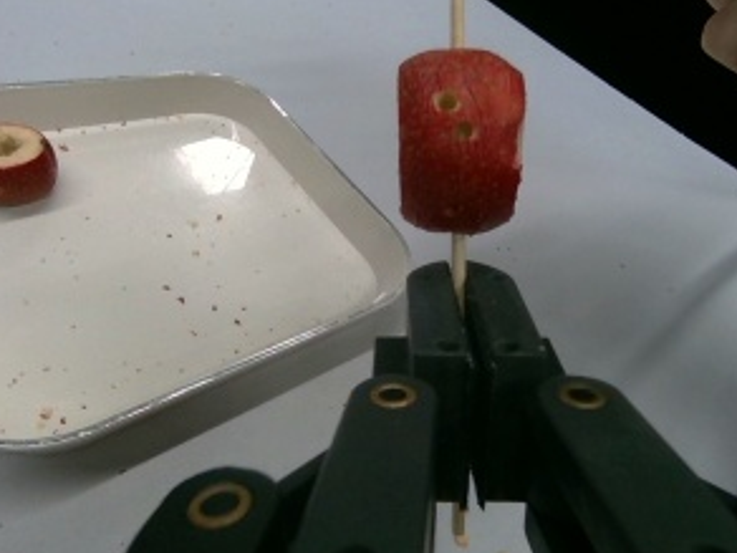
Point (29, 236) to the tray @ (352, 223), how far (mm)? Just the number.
113
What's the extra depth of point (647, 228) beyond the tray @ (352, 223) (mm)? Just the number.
78
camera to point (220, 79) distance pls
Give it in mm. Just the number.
258
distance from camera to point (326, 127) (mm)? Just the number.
289
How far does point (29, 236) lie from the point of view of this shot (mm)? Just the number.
188
